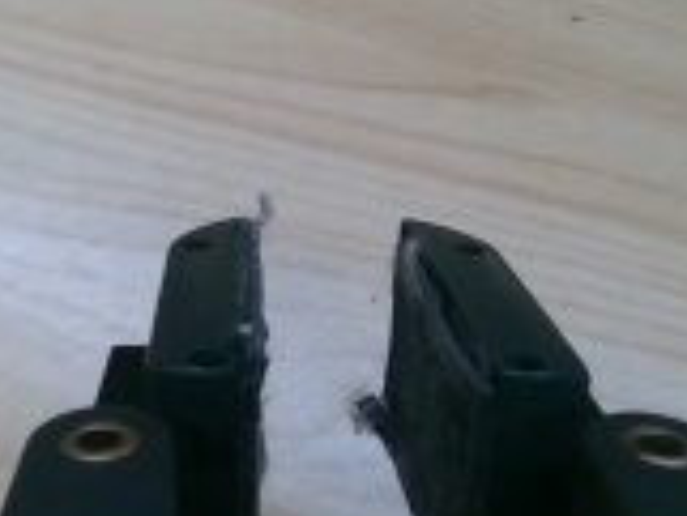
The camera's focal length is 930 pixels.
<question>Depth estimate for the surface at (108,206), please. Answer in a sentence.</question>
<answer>From the lens, the surface at (108,206) is about 6.2 inches away.</answer>
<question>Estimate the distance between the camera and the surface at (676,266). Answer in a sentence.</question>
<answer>The distance from the camera to the surface at (676,266) is 6.6 inches.</answer>
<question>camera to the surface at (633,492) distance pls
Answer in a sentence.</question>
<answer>As far as I can tell, the surface at (633,492) is 2.7 inches from the camera.</answer>
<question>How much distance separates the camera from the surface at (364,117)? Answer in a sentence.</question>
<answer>The surface at (364,117) has a depth from the camera of 6.8 inches.</answer>
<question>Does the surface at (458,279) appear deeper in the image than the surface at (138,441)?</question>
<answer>yes</answer>
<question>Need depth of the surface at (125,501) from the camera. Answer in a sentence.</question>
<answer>In this image, the depth of the surface at (125,501) is roughly 2.5 inches.</answer>
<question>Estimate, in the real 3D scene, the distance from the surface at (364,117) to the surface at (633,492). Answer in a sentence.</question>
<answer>The distance separating the surface at (364,117) and the surface at (633,492) is roughly 4.5 inches.</answer>
